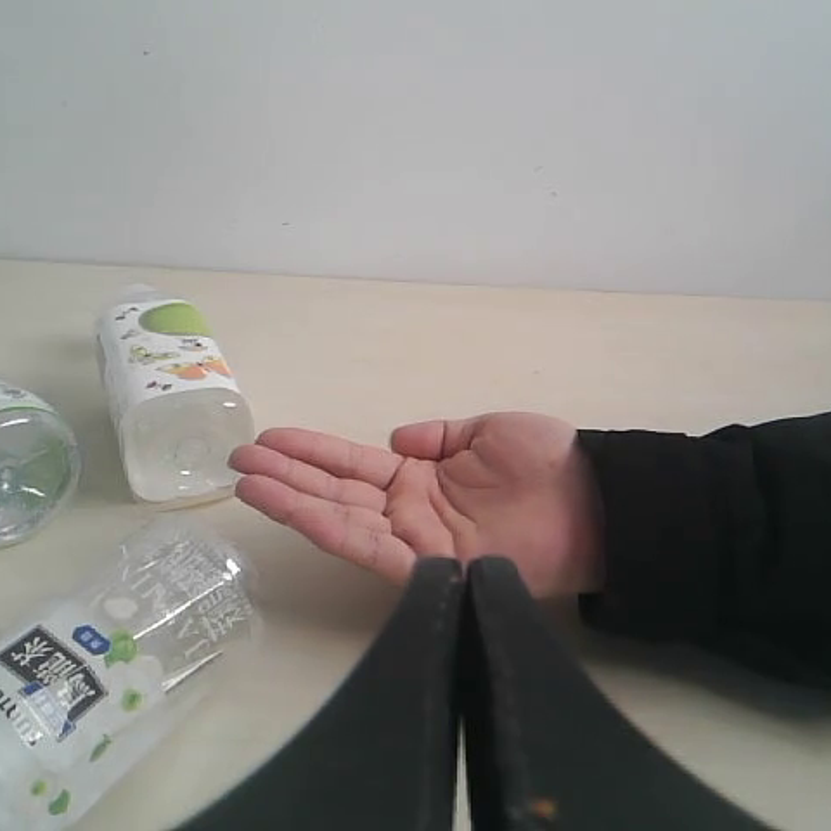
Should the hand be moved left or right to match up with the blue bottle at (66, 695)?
left
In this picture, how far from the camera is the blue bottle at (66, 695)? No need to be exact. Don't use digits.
two hundred sixty-six millimetres
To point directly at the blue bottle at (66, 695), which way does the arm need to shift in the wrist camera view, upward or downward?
down
